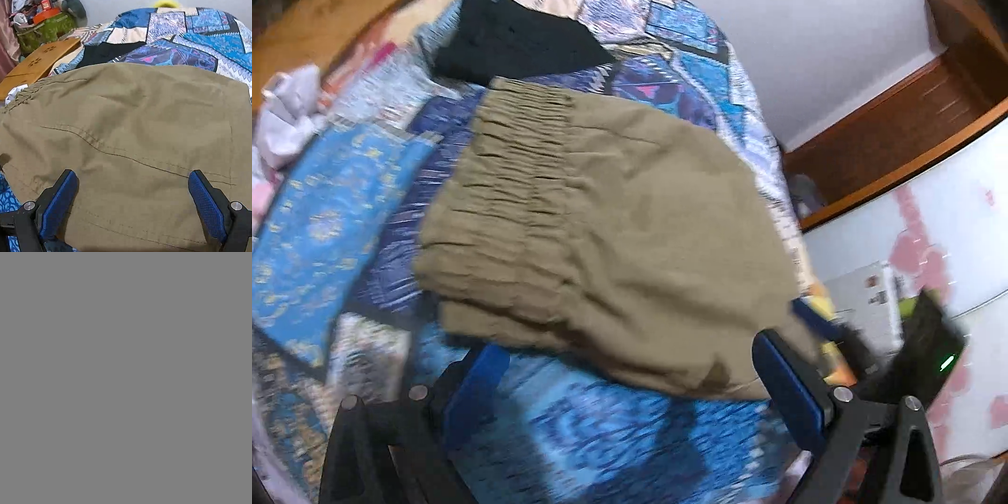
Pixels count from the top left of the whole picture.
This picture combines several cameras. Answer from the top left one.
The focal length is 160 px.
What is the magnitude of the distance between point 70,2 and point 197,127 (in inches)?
70.80

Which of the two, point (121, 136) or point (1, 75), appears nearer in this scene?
point (121, 136)

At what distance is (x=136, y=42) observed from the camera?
573 mm

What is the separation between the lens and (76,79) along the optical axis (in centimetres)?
20.9

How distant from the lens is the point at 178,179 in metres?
0.116

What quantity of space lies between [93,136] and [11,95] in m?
0.520

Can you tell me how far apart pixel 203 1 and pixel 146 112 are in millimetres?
1552

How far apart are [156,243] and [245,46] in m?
0.630

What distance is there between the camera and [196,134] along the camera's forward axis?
147 mm

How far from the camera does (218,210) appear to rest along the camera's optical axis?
0.063m

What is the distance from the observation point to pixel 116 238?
8.7 centimetres

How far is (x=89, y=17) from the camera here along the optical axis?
148.3 cm

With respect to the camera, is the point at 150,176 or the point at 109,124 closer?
the point at 150,176

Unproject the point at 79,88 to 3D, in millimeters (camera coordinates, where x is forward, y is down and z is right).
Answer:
(200, -48, -61)

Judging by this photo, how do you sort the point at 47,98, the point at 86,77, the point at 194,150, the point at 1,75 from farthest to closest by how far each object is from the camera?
1. the point at 1,75
2. the point at 86,77
3. the point at 47,98
4. the point at 194,150

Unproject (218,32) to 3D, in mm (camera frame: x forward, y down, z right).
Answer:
(499, -380, 367)

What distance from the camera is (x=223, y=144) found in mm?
135
